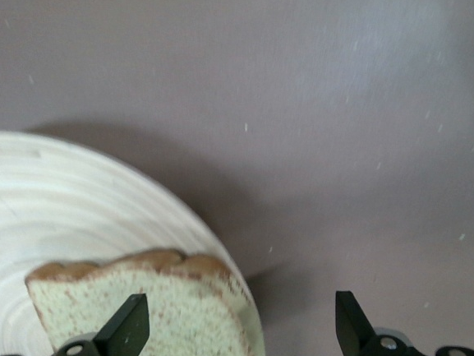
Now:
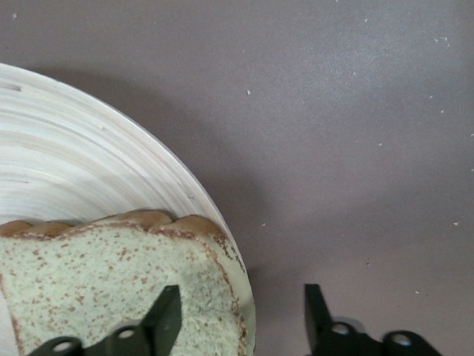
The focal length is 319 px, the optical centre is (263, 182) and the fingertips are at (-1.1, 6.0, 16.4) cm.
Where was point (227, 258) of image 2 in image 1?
[232, 294]
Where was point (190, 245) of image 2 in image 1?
[198, 284]
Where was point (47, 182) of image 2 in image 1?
[71, 228]
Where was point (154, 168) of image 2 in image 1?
[161, 214]
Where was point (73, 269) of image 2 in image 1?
[100, 306]
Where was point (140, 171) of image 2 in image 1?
[150, 216]
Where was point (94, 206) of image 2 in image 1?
[113, 246]
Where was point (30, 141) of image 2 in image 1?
[53, 195]
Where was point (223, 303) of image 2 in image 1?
[231, 335]
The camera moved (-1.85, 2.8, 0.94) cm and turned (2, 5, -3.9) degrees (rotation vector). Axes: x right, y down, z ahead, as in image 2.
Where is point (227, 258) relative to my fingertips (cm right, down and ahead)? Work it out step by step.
In image 1: (232, 294)
Lens distortion: small
Without the rotation = (232, 294) rotated by (-2, -5, 3.9) degrees = (195, 305)
Disparity in y = 305 - 258 = 47 px
Pixels from centre = 305 - 182 = 123 px
Depth = (focal length * move down - pixels from centre * move ahead) / disparity = (319 * 2.8 - 123 * 0.94) / 47 = (893.2 - 115.62) / 47 = 777.58 / 47 = 16.5 cm
Right of the camera = (x - centre x) * depth / focal length = (227 - 263) * 16.5 / 319 = -1.9 cm
Down from the camera = (y - centre y) * depth / focal length = (258 - 182) * 16.5 / 319 = 3.9 cm
Offset = (right, down, depth) - fingertips = (-1.9, 3.9, 16.5) - (-1.1, 6.0, 16.4) = (-0.8, -2.1, 0.1) cm
Would closing now pinch that exact spot? no
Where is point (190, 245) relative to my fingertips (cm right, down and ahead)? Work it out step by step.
In image 1: (198, 284)
Lens distortion: small
Without the rotation = (198, 284) rotated by (-2, -5, 3.9) degrees = (160, 293)
Disparity in y = 293 - 245 = 48 px
Pixels from centre = 293 - 182 = 111 px
Depth = (focal length * move down - pixels from centre * move ahead) / disparity = (319 * 2.8 - 111 * 0.94) / 48 = (893.2 - 104.34) / 48 = 788.86 / 48 = 16.4 cm
Right of the camera = (x - centre x) * depth / focal length = (190 - 263) * 16.4 / 319 = -3.8 cm
Down from the camera = (y - centre y) * depth / focal length = (245 - 182) * 16.4 / 319 = 3.2 cm
Offset = (right, down, depth) - fingertips = (-3.8, 3.2, 16.4) - (-1.1, 6.0, 16.4) = (-2.7, -2.8, 0.0) cm
Would closing now pinch that exact spot? no
